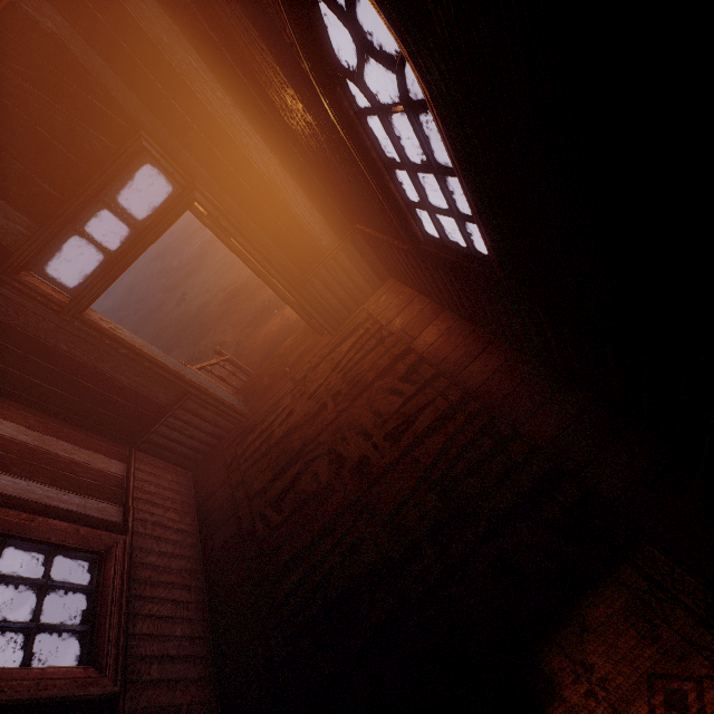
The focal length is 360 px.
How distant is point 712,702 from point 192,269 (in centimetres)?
1561

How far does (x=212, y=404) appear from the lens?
4410 millimetres

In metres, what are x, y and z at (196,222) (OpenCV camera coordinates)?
(-8.34, -7.00, 18.59)

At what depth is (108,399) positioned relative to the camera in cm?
392

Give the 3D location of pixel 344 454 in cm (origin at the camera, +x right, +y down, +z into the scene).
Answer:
(-13, 96, 349)

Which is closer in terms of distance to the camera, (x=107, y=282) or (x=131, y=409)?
(x=107, y=282)

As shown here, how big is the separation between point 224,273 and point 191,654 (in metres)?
10.4

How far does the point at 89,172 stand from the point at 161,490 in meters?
3.28

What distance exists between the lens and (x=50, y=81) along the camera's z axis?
2.64 meters

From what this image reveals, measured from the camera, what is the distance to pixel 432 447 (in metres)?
3.01

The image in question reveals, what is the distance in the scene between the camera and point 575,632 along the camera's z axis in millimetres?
1944

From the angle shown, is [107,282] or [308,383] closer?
[107,282]

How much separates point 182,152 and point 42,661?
26.6ft

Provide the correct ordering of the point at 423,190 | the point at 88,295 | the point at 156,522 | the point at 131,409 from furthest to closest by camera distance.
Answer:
the point at 131,409, the point at 156,522, the point at 88,295, the point at 423,190

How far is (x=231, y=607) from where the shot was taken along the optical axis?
3.28m

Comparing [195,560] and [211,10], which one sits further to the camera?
[195,560]

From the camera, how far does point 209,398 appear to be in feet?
14.3

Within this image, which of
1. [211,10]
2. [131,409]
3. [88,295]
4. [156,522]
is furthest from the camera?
[131,409]

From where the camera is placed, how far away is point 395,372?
3.73 m

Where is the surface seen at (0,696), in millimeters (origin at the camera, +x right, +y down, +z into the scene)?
(-1935, 1845, 1938)

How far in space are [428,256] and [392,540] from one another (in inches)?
89.9

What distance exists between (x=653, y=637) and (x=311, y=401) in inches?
129

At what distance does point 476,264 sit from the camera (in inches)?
97.5
